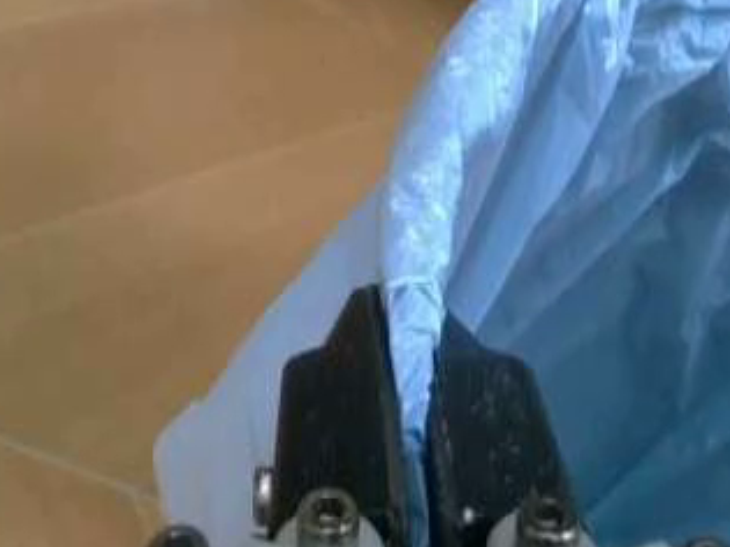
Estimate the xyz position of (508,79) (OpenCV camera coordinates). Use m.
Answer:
(0.024, -0.025, 0.131)

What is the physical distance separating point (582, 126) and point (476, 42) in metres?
0.042

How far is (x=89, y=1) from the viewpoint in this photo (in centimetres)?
52.5

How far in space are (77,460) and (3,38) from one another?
0.788 feet

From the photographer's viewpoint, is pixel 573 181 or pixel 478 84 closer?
pixel 478 84

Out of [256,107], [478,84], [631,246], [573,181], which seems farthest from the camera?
[256,107]

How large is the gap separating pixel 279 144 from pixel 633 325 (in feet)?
1.115

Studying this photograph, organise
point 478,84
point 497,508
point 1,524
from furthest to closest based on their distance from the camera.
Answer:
1. point 1,524
2. point 478,84
3. point 497,508

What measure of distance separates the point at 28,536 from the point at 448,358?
0.913ft

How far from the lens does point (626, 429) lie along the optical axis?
0.241m

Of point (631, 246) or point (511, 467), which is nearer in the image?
point (511, 467)

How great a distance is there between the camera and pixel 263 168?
503mm

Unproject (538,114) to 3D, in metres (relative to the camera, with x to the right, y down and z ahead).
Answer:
(0.035, -0.024, 0.157)

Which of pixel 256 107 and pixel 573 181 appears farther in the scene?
pixel 256 107

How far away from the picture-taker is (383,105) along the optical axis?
0.587 m

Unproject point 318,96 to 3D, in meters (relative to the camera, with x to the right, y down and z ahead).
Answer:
(-0.036, -0.098, 0.564)

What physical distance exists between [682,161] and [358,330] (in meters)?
0.108

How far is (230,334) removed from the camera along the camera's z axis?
1.385ft

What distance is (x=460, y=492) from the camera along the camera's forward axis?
0.300 feet

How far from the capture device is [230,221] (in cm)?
46.7

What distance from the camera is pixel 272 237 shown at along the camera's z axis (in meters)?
0.473

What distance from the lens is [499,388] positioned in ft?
0.355
